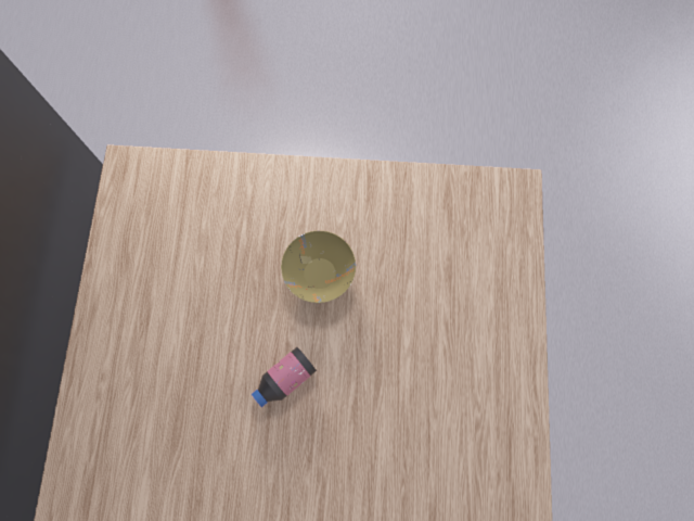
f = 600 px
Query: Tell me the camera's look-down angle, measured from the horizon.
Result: 74 deg
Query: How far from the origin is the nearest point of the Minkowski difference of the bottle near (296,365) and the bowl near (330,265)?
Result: 8.2 centimetres
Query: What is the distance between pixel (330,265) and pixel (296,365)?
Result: 20.8 centimetres
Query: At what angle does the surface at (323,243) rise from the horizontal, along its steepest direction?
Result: 53 deg
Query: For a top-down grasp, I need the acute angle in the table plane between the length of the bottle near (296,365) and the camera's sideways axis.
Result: 40 deg
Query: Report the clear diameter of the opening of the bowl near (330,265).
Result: 13.4 centimetres
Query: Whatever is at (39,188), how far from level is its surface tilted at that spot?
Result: 90 deg
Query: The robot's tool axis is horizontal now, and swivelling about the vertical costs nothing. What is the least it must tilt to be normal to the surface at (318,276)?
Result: 90 deg
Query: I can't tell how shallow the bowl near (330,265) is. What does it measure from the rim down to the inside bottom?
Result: 5.2 centimetres
